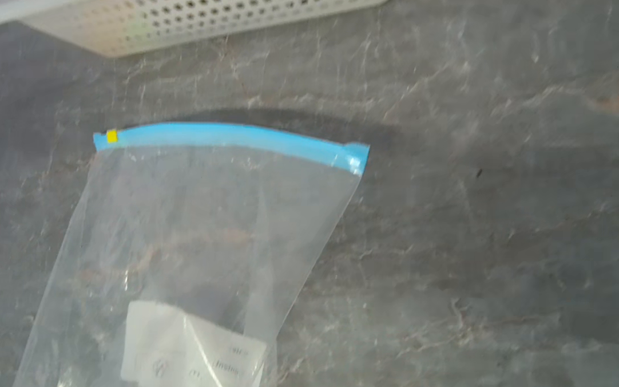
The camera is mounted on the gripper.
1. what is distance of the spot at pixel (339, 165) to the camera
~222 mm
2. Find the real distance, not the image one, between the spot at pixel (508, 50) and the spot at pixel (450, 375).
~185 mm
3. Distance of the spot at pixel (339, 165) relative to the spot at pixel (599, 27)?
~169 mm
